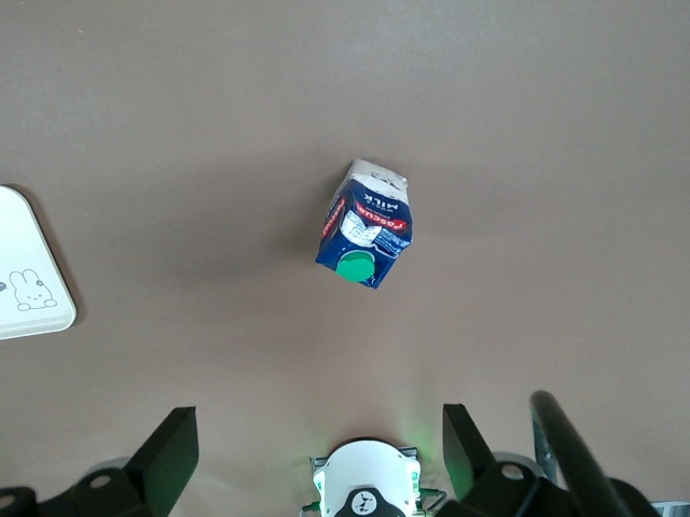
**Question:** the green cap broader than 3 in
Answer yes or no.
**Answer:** No.

